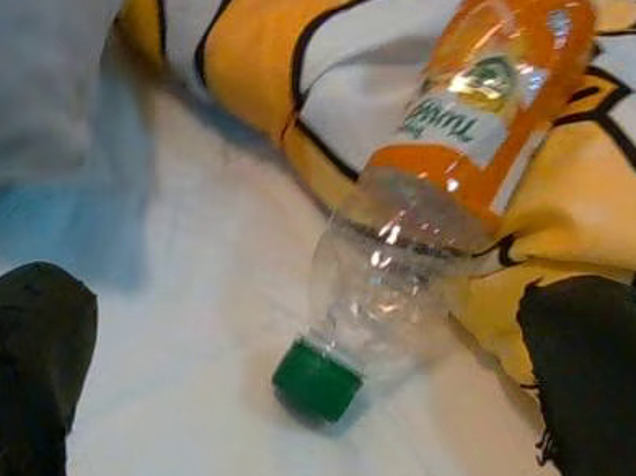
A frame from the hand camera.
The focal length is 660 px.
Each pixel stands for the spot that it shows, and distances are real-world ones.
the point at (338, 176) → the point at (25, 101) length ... 13.5 cm
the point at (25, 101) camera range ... 21.3 cm
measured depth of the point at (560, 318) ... 9.8 cm
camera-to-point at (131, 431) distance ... 23.6 cm
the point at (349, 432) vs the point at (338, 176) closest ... The point at (349, 432)
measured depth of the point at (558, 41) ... 25.6 cm
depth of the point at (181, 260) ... 28.9 cm
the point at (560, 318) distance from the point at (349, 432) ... 16.6 cm
